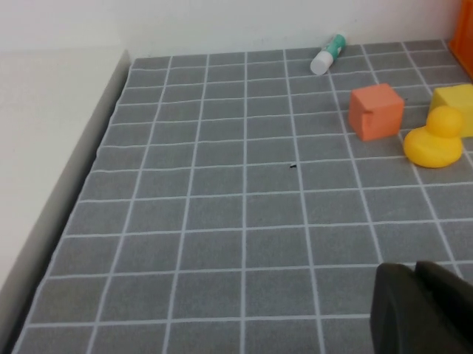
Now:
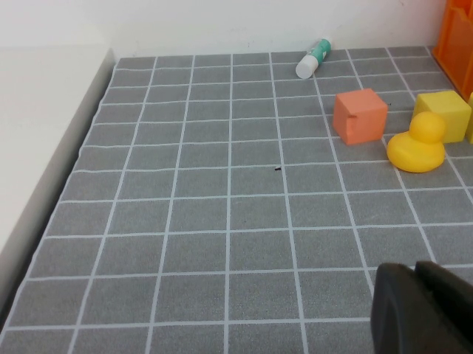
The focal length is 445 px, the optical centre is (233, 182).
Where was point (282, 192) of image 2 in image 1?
[298, 189]
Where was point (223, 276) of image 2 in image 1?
[239, 273]
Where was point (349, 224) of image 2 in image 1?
[366, 220]
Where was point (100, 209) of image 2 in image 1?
[118, 208]
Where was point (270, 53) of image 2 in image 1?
[284, 50]
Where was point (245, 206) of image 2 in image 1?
[261, 204]
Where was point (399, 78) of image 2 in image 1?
[415, 72]
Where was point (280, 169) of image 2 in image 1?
[295, 166]
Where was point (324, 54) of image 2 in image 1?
[338, 49]
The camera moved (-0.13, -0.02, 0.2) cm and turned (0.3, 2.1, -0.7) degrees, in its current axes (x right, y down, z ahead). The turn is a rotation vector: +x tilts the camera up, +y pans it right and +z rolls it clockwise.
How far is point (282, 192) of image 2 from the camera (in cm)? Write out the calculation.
Match in image 1: (298, 189)
Lens distortion: small
With the camera's turn undone = (298, 189) rotated by (-0.3, -2.1, 0.7) degrees = (281, 192)
Shift in x = 281 − 282 = -1 px, too small to triangulate
Estimated depth ≈ 37.4 cm
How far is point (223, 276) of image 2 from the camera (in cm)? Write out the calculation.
Match in image 1: (239, 273)
Lens distortion: small
With the camera's turn undone = (239, 273) rotated by (-0.3, -2.1, 0.7) degrees = (222, 275)
Shift in x = 222 − 223 = -1 px, too small to triangulate
Estimated depth ≈ 31.2 cm
